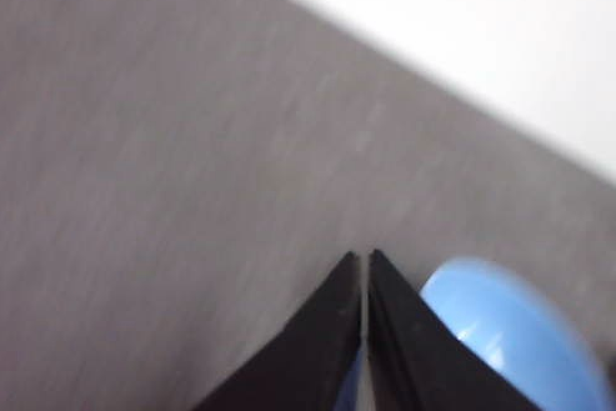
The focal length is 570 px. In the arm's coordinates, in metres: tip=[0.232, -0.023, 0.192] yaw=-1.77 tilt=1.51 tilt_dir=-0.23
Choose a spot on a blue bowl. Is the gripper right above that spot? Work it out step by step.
Blue bowl: pixel (487, 306)
Going straight down, the gripper lands: below the picture
Offset right in the picture ~ 0.157 m
Offset up in the picture ~ 0.191 m
Picture right, in the arm's axes = (cos(yaw), sin(yaw)) = (cos(-1.77), sin(-1.77)) = (-0.198, -0.980)
Picture up, in the arm's axes = (-sin(yaw), cos(yaw)) = (0.980, -0.198)
Move = offset right * picture right + offset up * picture up = 0.157 * (-0.198, -0.980) + 0.191 * (0.980, -0.198) = (0.156, -0.192) m
New position = tip + move = (0.232, -0.023) + (0.156, -0.192) = (0.388, -0.215) m
Length of the move = sqrt(0.156**2 + (-0.192)**2) = 0.247 m
Lined up (within 0.02 m)? 0.247 >= 0.02, so no
